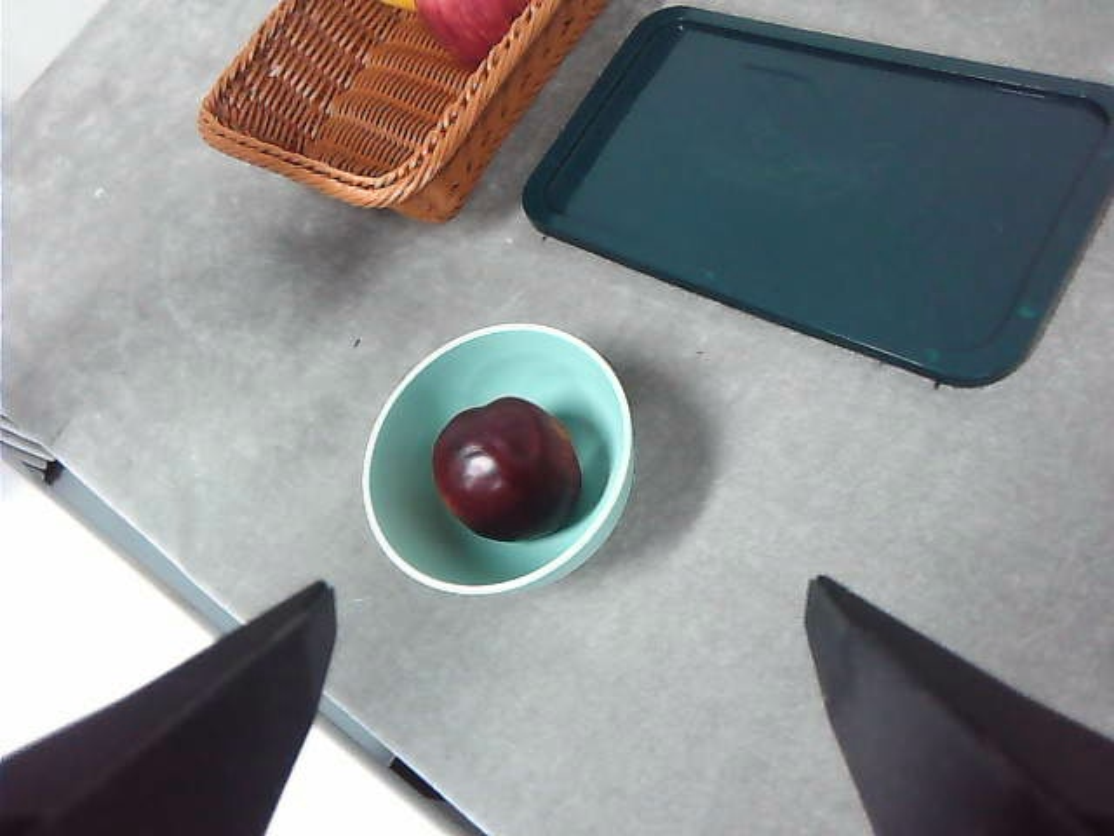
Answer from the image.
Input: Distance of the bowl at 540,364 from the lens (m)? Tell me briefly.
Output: The depth of the bowl at 540,364 is 0.365 m.
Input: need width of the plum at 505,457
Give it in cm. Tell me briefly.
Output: Measured across, the plum at 505,457 comes to 6.0 cm.
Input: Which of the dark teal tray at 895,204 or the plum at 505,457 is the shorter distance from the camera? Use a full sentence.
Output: Measured from the camera, the closer of the dark teal tray at 895,204 and the plum at 505,457 is the plum.
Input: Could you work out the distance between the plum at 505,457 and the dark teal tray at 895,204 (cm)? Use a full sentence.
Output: The Euclidean distance from the plum at 505,457 to the dark teal tray at 895,204 measures 22.0 cm.
